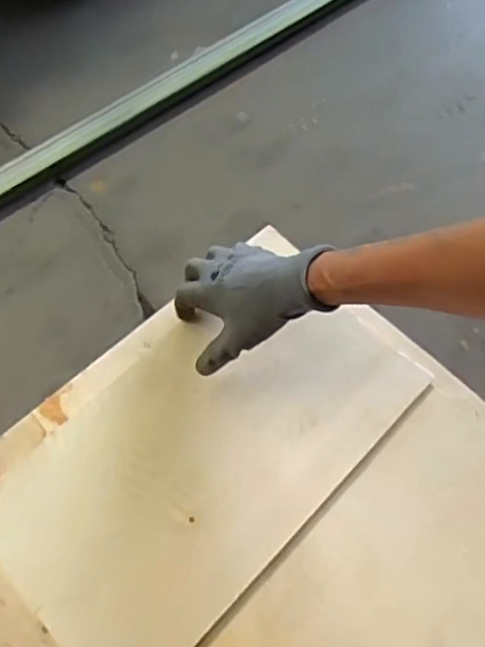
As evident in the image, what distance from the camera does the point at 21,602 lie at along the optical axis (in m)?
0.520

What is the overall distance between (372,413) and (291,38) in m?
0.556

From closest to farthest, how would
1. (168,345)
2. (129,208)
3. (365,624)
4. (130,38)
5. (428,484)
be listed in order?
(365,624)
(428,484)
(168,345)
(129,208)
(130,38)

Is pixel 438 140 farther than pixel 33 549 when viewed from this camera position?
Yes

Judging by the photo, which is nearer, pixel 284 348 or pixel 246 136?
pixel 284 348

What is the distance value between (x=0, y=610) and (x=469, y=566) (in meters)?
0.380

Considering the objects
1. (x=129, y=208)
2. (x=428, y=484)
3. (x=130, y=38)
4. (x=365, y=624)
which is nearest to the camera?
(x=365, y=624)

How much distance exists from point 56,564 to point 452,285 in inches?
15.31

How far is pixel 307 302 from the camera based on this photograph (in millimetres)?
499

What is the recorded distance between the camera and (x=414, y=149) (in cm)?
75.9

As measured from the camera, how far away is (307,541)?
1.751 ft

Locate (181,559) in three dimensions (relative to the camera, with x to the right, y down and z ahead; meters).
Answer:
(-0.051, 0.194, 0.532)

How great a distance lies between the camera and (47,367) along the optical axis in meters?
0.634

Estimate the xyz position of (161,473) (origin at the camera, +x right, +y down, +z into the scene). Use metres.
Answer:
(-0.072, 0.132, 0.564)

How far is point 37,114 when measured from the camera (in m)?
0.862

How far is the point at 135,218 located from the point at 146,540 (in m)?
0.354

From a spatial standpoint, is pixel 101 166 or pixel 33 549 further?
pixel 101 166

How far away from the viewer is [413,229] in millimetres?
702

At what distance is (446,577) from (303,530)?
117mm

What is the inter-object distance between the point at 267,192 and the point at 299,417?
0.280 m

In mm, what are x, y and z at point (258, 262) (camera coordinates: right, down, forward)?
(14, -54, 548)

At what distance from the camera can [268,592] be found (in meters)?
0.520

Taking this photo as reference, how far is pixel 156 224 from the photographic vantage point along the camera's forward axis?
712 mm
